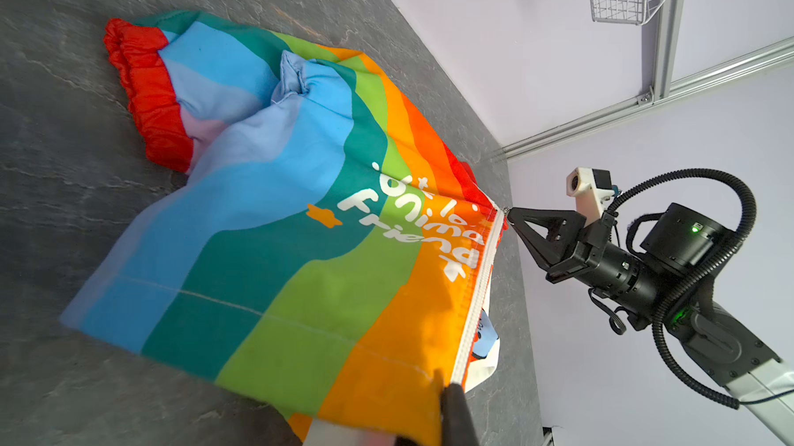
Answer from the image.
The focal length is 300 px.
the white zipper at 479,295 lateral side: right
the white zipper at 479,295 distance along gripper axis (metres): 0.043
